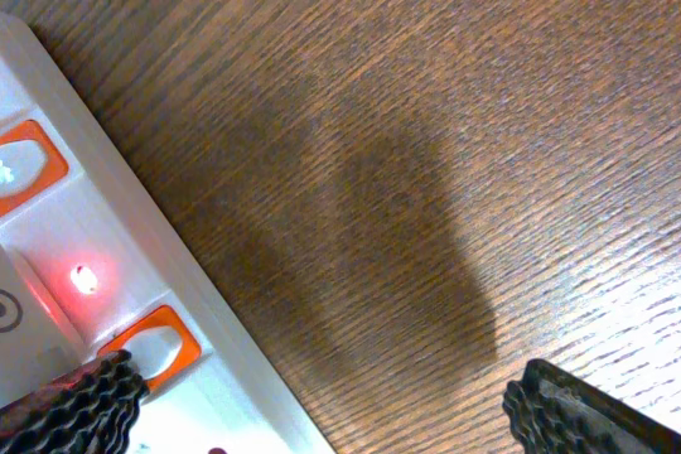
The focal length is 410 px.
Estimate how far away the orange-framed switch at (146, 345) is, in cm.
9.6
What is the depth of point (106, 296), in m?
0.098
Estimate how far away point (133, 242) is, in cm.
9.9
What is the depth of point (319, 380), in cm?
11.9
